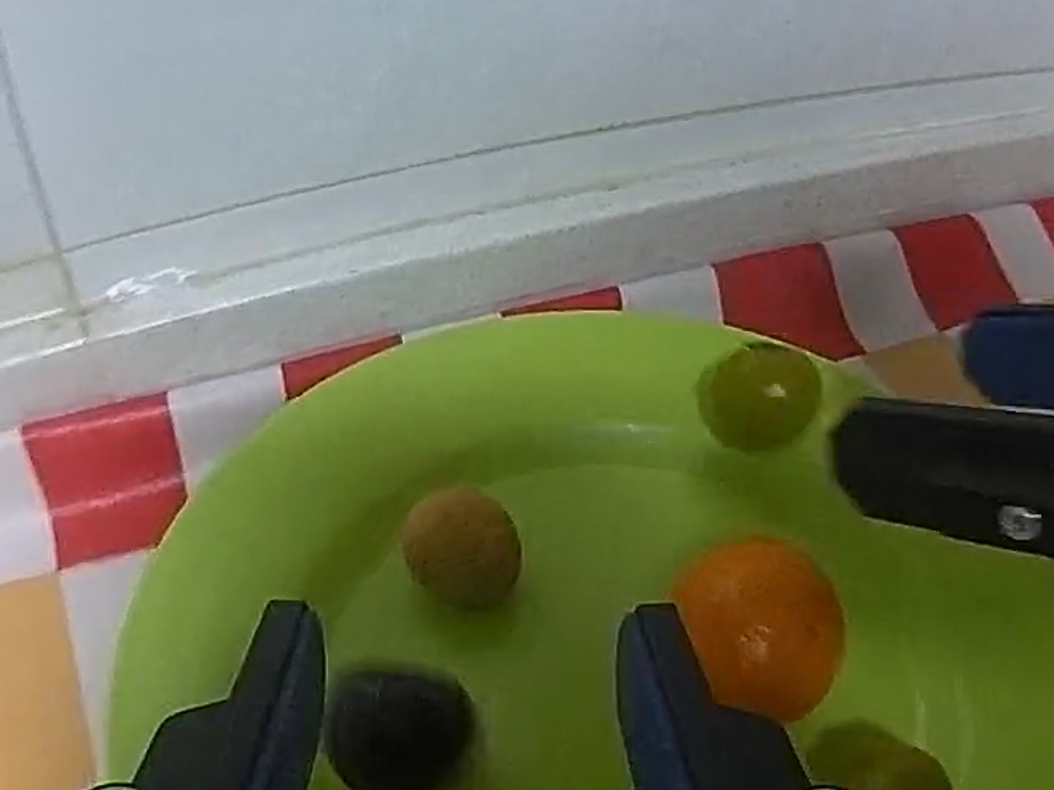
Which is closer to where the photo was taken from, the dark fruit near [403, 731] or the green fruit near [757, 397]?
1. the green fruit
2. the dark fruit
2
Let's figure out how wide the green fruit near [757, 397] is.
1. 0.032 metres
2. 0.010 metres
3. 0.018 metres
1
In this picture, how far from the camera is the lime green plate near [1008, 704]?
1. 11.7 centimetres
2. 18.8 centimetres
2
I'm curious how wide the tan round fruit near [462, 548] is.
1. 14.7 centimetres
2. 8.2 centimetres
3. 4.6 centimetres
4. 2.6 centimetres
4
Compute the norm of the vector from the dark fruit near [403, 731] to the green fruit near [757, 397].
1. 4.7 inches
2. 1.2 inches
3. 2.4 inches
1
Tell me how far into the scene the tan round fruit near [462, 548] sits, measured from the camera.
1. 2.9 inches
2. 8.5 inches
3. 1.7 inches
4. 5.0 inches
2
